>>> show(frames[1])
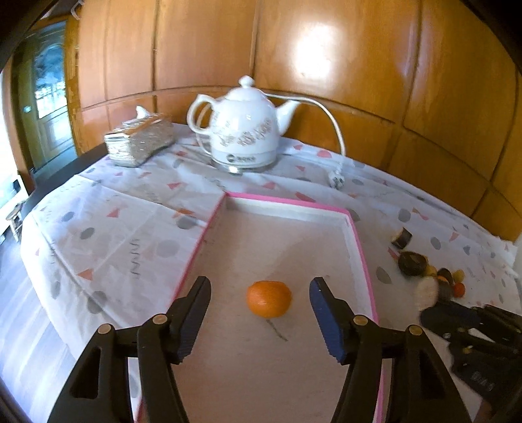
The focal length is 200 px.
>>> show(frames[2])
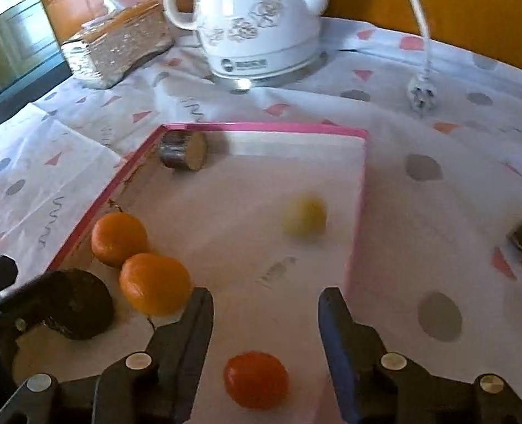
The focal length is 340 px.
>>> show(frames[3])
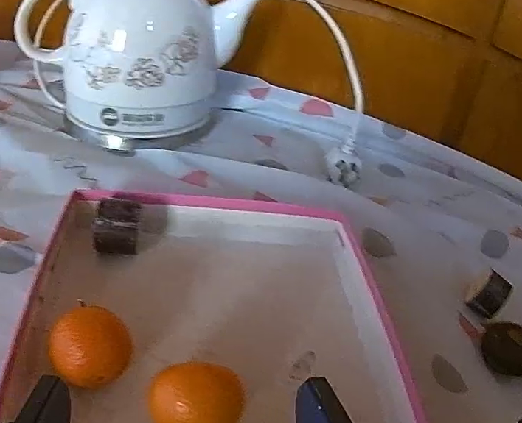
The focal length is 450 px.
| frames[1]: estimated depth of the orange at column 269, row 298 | 6.4 inches |
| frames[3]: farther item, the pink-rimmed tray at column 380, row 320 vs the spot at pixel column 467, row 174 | The spot at pixel column 467, row 174 |
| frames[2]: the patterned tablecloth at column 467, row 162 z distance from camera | 9.0 inches |
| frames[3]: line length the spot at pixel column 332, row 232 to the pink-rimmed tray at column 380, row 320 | 3.4 inches |
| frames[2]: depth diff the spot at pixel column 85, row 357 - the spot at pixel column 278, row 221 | -2.0 inches |
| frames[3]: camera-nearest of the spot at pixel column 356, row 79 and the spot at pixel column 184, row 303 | The spot at pixel column 184, row 303 |
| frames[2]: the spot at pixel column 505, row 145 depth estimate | 9.2 inches |
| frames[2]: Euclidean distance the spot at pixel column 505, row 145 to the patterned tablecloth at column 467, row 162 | 2.1 inches |
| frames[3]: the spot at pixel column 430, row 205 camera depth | 16.9 inches |
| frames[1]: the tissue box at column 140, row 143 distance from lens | 15.5 inches |
